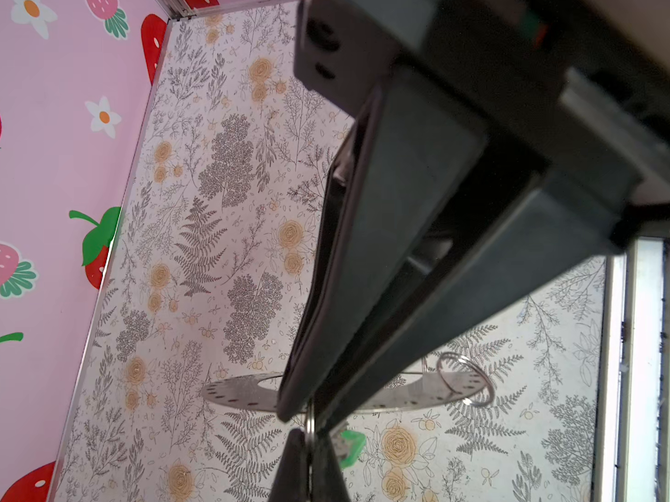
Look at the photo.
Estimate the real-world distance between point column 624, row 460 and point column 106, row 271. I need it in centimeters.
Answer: The distance is about 74.9 cm.
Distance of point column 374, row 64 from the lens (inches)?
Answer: 2.5 in from the camera.
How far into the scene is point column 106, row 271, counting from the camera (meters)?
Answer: About 0.531 m from the camera.
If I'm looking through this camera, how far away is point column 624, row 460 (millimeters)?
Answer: Somewhere near 312 mm.
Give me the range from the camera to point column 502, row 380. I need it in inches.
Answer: Point column 502, row 380 sits about 13.8 in away.
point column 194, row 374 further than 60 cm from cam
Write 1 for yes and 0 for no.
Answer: 0
